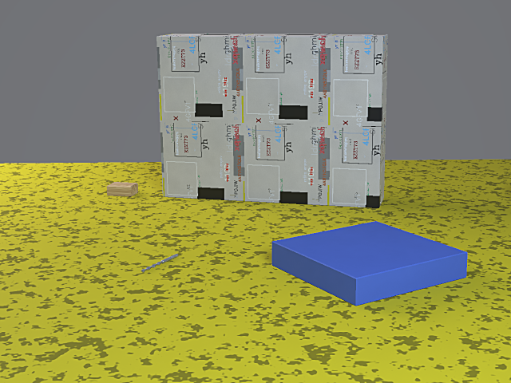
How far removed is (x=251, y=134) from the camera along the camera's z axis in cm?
101.6

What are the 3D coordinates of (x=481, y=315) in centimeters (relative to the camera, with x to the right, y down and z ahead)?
(18.0, 9.9, 66.6)

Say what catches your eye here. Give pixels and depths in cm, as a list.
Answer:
- box (274, 117): 100.4 cm

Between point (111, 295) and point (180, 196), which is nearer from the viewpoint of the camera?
point (111, 295)

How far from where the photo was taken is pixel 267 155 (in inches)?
40.04

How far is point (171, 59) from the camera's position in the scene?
102.0 cm

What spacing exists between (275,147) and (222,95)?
0.091m

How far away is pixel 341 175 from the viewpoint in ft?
3.278

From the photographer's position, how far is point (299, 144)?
1003 millimetres

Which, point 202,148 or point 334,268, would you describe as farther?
point 202,148

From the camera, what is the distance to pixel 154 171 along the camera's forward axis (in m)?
1.223

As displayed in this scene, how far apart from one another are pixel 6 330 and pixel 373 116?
19.83 inches

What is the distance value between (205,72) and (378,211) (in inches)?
10.56

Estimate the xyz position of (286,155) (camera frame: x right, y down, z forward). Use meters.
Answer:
(0.037, -0.044, 1.011)

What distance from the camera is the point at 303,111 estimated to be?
0.993 m

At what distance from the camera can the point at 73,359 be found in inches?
23.44

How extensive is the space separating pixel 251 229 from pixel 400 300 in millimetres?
254

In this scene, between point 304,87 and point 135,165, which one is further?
point 135,165
